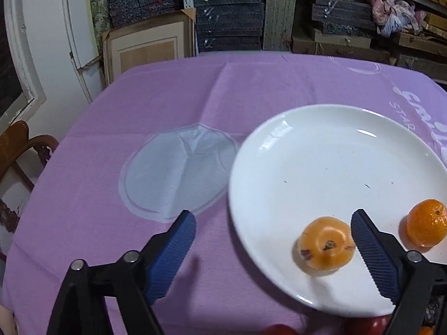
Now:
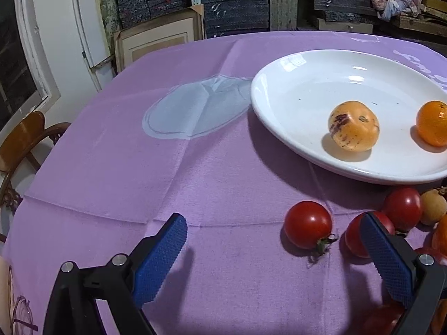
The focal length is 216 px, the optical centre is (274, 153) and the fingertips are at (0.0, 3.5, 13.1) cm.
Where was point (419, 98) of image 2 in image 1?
[418, 173]
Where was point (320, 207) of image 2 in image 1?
[291, 330]
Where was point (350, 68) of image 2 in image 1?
[345, 130]
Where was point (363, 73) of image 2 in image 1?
[360, 137]
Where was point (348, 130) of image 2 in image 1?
[315, 260]
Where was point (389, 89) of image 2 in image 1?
[385, 160]
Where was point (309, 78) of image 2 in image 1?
[296, 147]
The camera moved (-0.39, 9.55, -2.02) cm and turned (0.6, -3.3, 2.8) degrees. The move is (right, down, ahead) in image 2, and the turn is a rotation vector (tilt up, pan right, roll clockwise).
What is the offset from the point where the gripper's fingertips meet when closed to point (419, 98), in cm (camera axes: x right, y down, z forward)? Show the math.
Match in image 1: (418, 173)
Lens distortion: too large to triangulate
Estimated depth ~ 24.3 cm
Right of the camera ~ 20.2 cm
Down from the camera ~ -7.7 cm
Offset = (right, down, depth) - fingertips = (20.2, -7.7, 24.3) - (0.0, 3.5, 13.1) = (20.2, -11.2, 11.2) cm
Between the fingers? no
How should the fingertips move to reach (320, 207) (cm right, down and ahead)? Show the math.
Match in image 1: (291, 330)
Lens distortion: too large to triangulate
Estimated depth ~ 12.9 cm
Right of the camera ~ 2.9 cm
Down from the camera ~ 3.3 cm
Offset = (right, down, depth) - fingertips = (2.9, 3.3, 12.9) - (0.0, 3.5, 13.1) = (2.9, -0.2, -0.2) cm
Between the fingers? maybe
